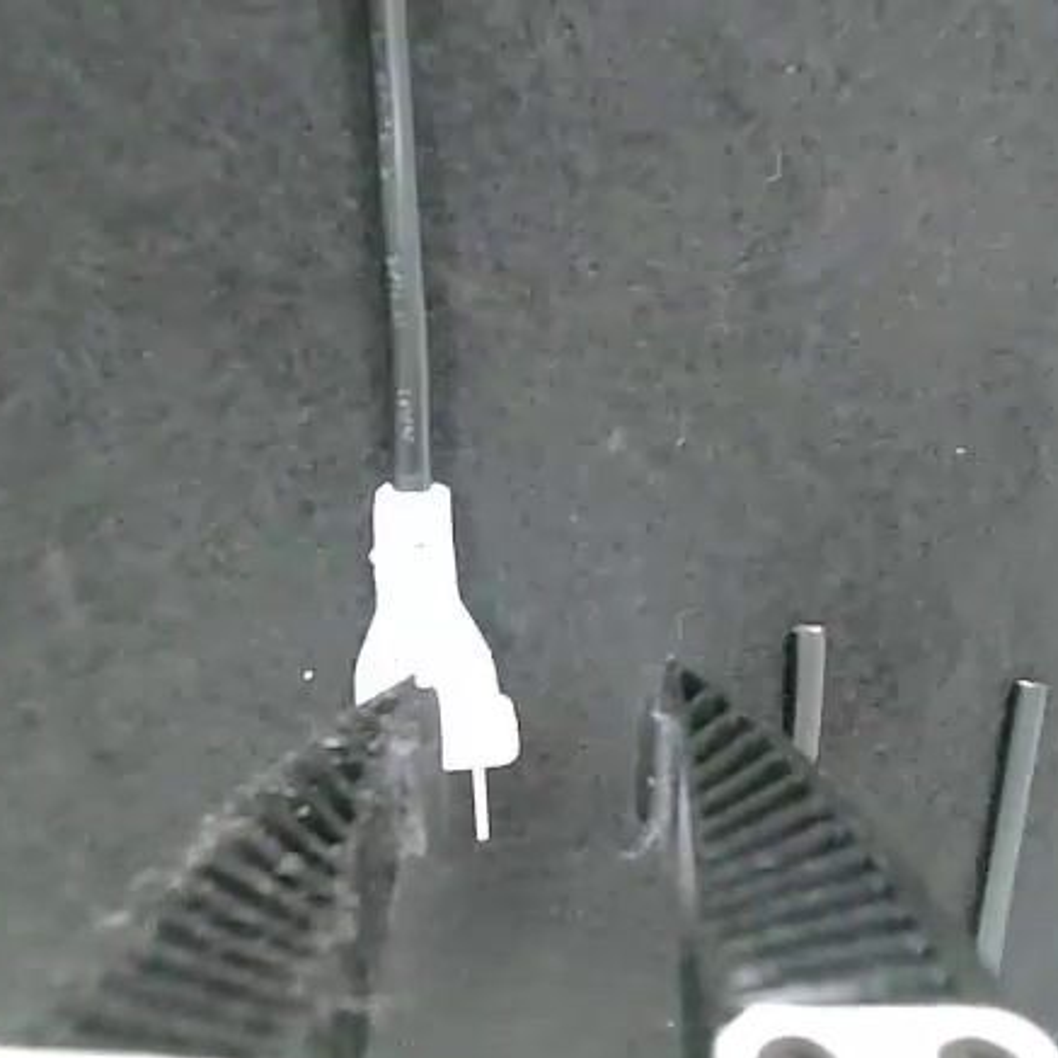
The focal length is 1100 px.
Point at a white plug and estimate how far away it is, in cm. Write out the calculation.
Position in the image: (422, 635)
Opposite edges: (354, 686), (487, 646)
Size in the image = √((487 - 354)² + (686 - 646)²) = 139 px
Actual size ≈ 2.0 cm
Distance = focal length × actual size / size in the image = 1100 × 2.0 / 139 = 15.8 cm
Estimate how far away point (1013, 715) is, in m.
0.190
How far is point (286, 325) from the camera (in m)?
0.138
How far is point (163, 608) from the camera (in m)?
0.146
